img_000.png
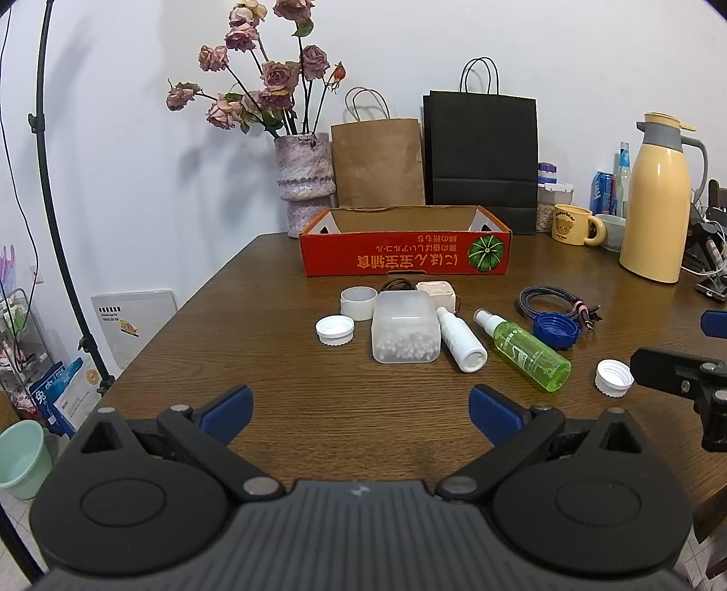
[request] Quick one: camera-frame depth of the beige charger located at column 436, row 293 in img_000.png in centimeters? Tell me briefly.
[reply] It's 39.0 cm away.
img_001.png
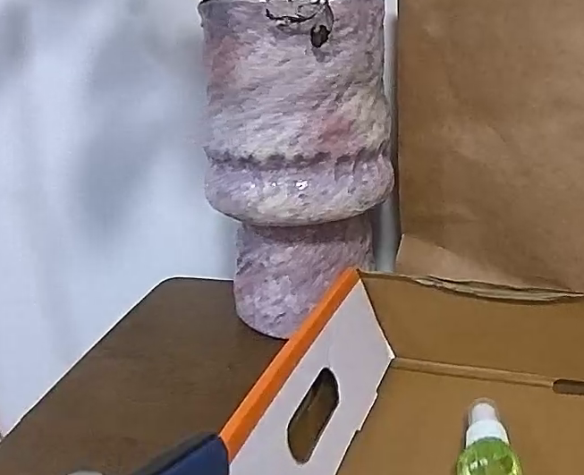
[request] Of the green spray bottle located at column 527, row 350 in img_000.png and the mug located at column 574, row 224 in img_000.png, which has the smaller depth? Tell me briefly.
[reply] The closer one is the green spray bottle.
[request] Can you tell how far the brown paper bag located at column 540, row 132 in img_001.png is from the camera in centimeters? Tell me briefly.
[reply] Close to 42.5 cm.
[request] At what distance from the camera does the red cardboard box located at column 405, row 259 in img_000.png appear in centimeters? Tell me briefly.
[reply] It's 52.2 cm away.
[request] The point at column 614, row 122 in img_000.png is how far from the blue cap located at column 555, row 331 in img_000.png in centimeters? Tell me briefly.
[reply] 84.3 cm
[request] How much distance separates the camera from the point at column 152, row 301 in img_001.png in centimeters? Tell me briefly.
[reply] About 57.0 cm.
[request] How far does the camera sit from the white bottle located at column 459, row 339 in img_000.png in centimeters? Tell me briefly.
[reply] Its depth is about 31.4 cm.
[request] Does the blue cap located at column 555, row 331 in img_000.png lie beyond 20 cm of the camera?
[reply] yes
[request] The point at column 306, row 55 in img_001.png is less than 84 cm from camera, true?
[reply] yes
